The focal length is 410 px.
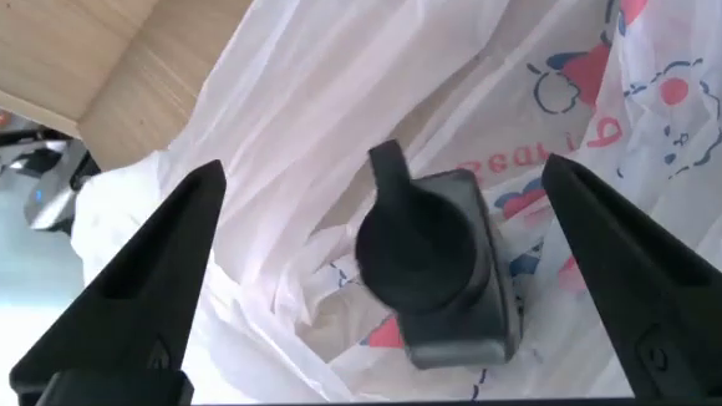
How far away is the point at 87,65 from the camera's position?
1.446 feet

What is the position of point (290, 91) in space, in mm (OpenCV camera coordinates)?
(-39, -63, 226)

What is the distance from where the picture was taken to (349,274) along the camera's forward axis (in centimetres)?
24.1

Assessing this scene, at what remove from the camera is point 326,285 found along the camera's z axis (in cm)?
24.4

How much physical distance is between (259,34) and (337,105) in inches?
2.25

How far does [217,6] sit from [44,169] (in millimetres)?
1574

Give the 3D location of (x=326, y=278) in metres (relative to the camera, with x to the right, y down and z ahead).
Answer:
(-0.020, 0.045, 0.245)

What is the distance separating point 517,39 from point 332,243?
15.5 cm

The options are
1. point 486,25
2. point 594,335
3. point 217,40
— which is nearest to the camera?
point 594,335

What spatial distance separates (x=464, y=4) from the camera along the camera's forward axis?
235 mm

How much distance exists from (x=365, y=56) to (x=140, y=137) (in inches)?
9.90

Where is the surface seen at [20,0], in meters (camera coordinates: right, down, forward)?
(-0.329, -0.195, 0.376)

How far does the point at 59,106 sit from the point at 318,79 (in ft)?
1.27

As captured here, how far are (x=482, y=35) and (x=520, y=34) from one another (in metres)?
0.02

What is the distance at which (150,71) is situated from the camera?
40.4cm

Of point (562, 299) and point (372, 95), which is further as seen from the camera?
point (372, 95)

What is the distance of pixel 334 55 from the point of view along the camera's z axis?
22.8 centimetres

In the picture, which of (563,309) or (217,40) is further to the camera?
(217,40)

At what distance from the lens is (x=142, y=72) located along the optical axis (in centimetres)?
41.0

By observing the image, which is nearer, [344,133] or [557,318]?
[557,318]

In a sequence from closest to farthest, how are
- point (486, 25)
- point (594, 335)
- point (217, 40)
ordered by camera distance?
point (594, 335)
point (486, 25)
point (217, 40)

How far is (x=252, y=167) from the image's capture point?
232 mm

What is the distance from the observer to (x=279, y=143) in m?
0.23
